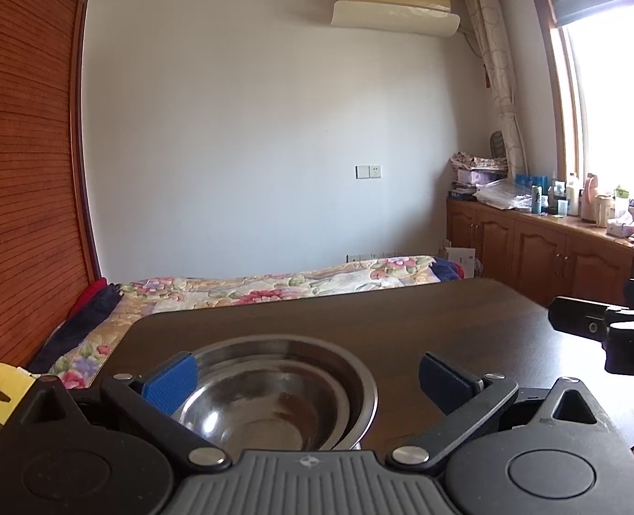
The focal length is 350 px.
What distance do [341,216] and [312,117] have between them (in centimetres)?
68.5

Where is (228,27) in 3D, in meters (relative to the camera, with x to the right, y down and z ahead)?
(-0.577, -1.531, 1.849)

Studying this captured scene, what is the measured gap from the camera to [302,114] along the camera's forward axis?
2076mm

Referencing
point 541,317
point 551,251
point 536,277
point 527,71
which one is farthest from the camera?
point 527,71

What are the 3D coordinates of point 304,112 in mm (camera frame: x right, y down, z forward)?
(-78, -931, 2073)

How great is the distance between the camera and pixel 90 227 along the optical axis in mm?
1178

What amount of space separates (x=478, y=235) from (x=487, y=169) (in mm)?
443

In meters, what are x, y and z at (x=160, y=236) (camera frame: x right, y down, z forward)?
(-1.041, -0.149, 2.123)

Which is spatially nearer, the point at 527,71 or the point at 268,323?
the point at 268,323

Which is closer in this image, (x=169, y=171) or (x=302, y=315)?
(x=302, y=315)

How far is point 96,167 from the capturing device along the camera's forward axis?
193.1 cm

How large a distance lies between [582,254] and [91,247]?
2024 millimetres

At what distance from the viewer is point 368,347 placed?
42.4cm

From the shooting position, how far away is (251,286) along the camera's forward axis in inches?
56.59

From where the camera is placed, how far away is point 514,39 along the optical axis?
166.6 centimetres

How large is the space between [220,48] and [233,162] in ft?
2.607

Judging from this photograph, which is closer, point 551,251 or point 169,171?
point 551,251

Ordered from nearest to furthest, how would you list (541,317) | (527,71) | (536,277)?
(541,317) → (536,277) → (527,71)

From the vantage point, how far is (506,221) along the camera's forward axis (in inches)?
66.77

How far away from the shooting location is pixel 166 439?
0.206ft

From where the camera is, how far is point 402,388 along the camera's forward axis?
0.337 m

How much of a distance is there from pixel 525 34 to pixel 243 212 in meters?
2.227

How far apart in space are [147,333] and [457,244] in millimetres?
2171
